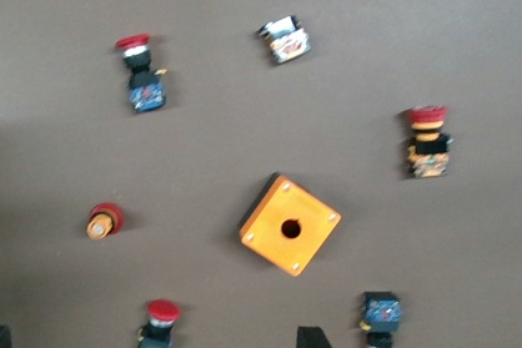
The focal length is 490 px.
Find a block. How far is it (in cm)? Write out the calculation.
Pixel: (286, 226)
Endpoints: (265, 258), (308, 194)
Apparent span = √((308 - 265)² + (258 - 194)²) = 77 px
Physical span ≈ 8.0 cm
Distance = focal length × physical span / apparent span = 490 × 8.0 / 77 = 50.9 cm
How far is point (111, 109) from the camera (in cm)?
54.1
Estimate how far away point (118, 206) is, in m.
0.560
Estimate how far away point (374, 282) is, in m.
0.570
